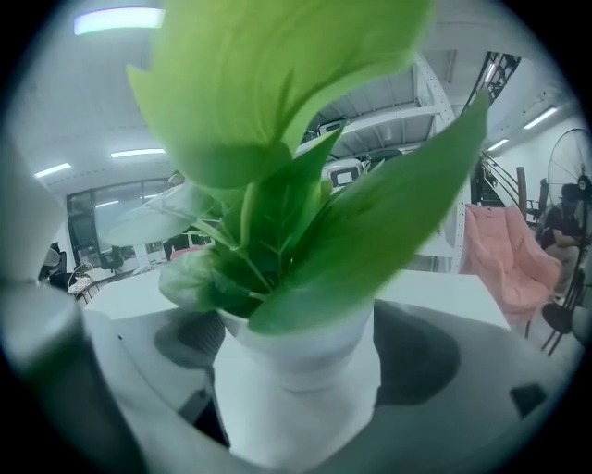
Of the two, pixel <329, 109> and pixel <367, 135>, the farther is pixel <329, 109>.
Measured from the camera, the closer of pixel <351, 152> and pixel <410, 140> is pixel <410, 140>.
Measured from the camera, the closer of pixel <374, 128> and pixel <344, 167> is pixel <374, 128>.
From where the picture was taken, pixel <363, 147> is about 1.070 m away.
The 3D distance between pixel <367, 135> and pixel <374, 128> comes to 0.120 m.
